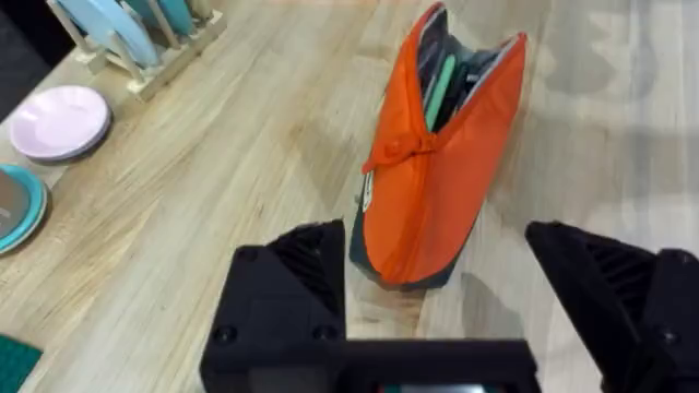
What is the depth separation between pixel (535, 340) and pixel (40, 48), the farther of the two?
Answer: Depth difference is 93.7 cm.
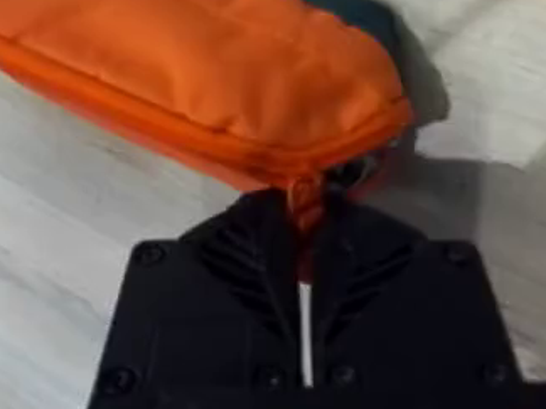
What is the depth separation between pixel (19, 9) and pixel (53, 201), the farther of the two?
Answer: Depth difference is 14.2 cm.
